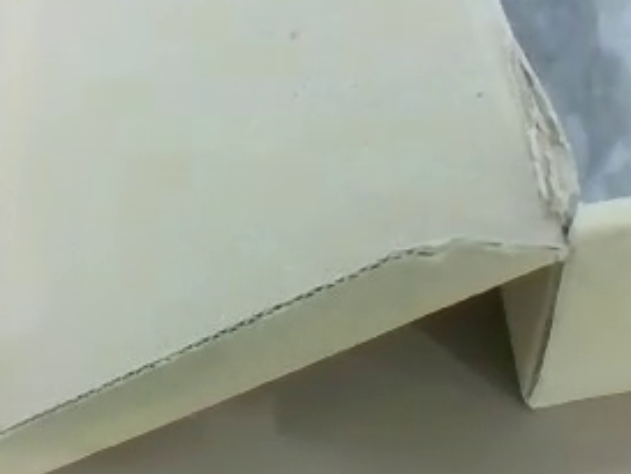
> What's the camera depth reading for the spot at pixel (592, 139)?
17.8 cm
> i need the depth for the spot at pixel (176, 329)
18.9 cm
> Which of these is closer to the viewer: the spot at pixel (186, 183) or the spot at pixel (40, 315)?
the spot at pixel (186, 183)
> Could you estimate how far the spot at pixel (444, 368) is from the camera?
23.4 cm
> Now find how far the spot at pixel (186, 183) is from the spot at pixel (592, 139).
9.3 cm
